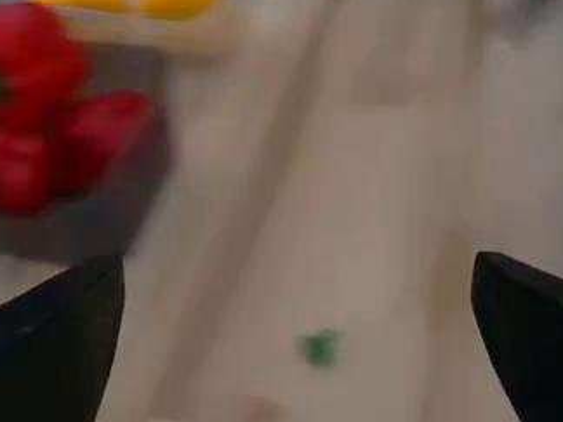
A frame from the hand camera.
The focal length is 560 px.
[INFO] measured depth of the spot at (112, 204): 12.7 in
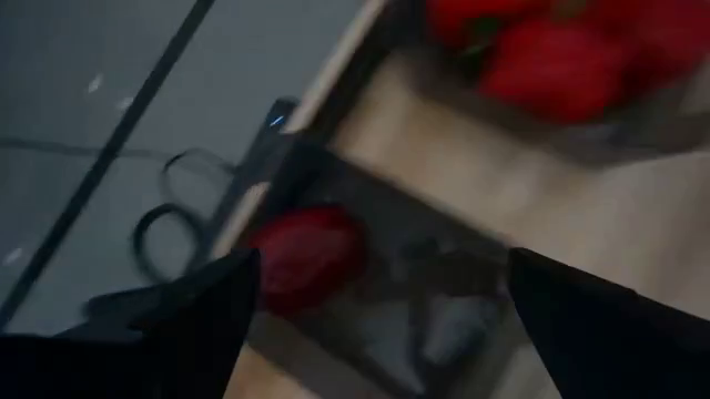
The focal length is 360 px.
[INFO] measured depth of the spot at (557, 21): 7.7 in
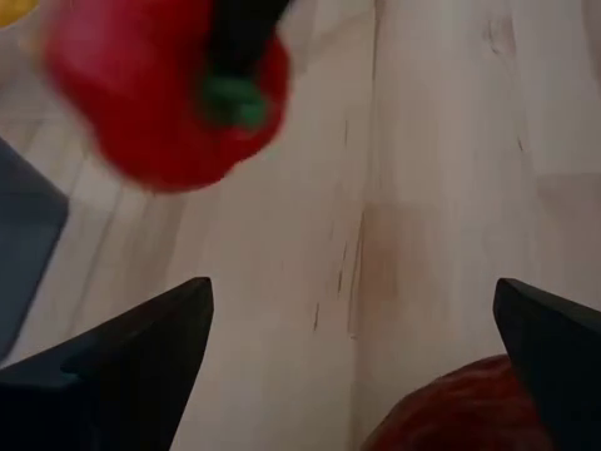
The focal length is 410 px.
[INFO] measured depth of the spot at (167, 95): 4.9 in
